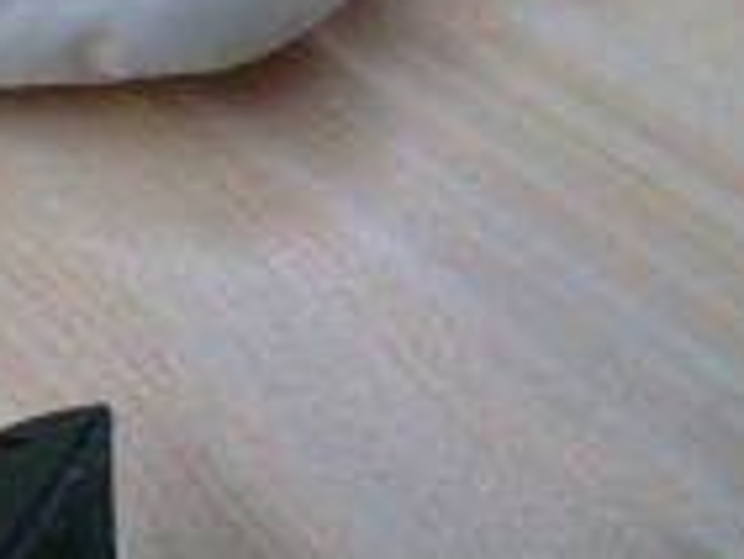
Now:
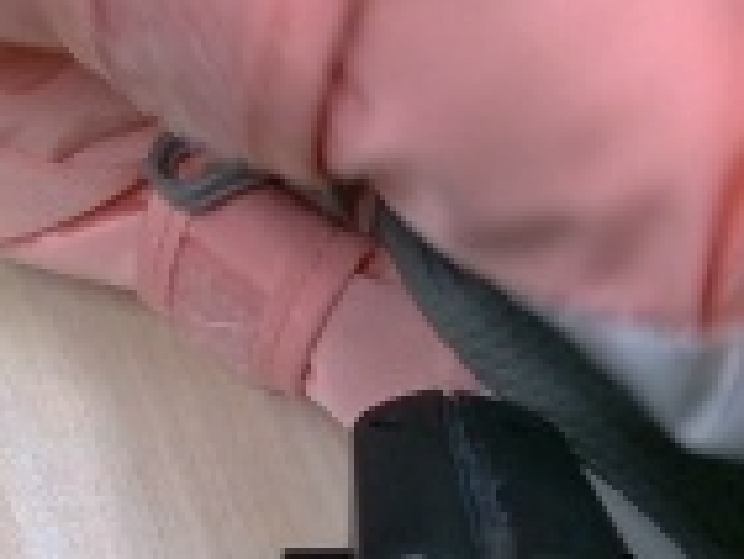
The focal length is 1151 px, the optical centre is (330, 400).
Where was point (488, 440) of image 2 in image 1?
on the gripper
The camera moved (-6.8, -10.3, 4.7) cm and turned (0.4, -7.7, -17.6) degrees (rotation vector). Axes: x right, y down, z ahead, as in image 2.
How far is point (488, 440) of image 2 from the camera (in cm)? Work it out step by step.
Same point in image 1: it moves with the camera, so can't triangulate
Depth by eye ≈ 8.3 cm
